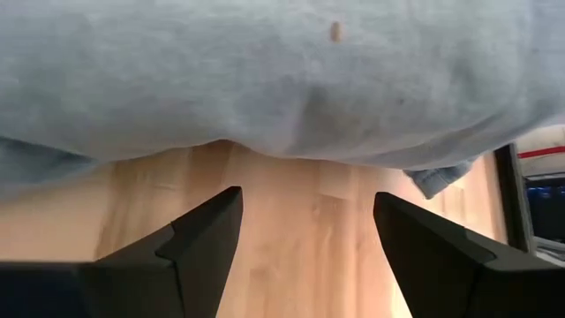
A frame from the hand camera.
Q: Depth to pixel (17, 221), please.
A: Its depth is about 11.5 centimeters.
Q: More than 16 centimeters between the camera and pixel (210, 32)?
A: no
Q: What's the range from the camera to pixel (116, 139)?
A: Roughly 8.8 centimeters.
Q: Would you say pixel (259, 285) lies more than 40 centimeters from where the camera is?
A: no
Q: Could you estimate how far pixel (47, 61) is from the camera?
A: About 7.3 centimeters.
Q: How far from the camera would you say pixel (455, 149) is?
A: It's about 12.5 centimeters away.
